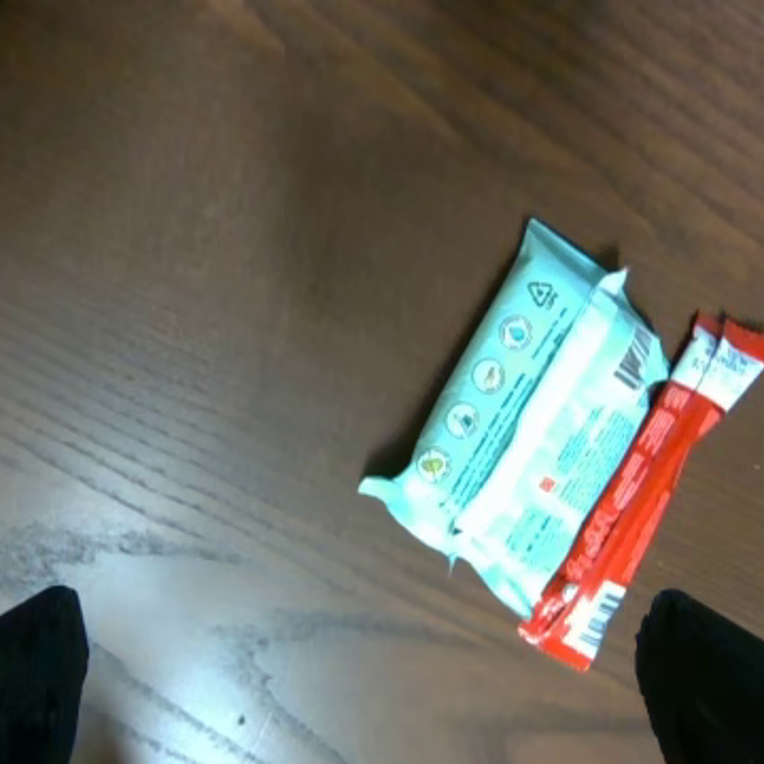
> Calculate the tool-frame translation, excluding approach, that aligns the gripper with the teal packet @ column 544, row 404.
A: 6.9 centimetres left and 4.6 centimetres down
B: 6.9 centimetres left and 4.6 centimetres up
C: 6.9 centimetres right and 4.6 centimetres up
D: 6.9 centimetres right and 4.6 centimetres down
D
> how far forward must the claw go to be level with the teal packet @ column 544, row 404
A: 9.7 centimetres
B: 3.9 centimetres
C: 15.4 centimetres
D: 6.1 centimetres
C
